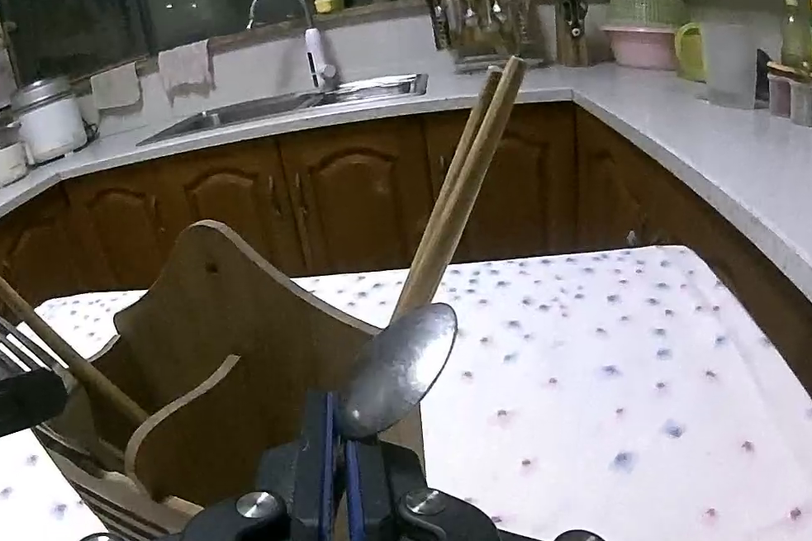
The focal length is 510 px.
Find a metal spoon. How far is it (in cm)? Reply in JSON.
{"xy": [395, 369], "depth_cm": 10.6}
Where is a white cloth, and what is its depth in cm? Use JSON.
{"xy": [610, 396], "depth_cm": 28.8}
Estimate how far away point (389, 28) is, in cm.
147.7
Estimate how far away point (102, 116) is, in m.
1.80
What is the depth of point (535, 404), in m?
0.30
